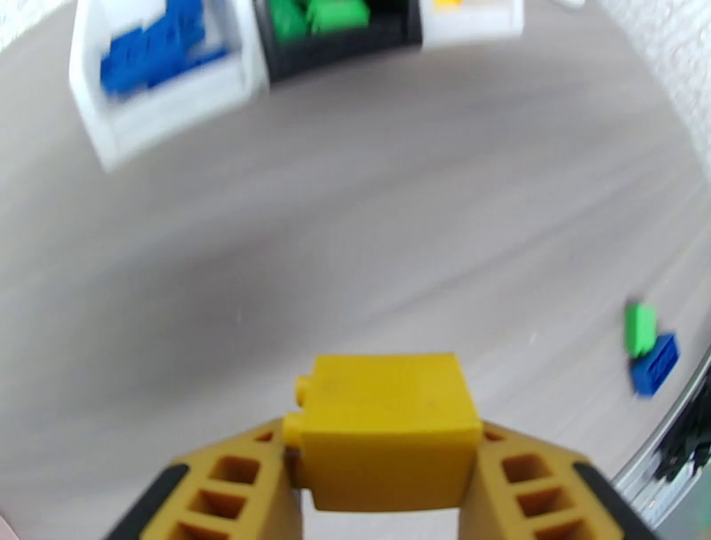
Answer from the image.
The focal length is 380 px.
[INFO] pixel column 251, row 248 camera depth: 8.5 inches
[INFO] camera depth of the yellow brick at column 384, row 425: 2.8 inches
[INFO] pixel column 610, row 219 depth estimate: 11.1 inches
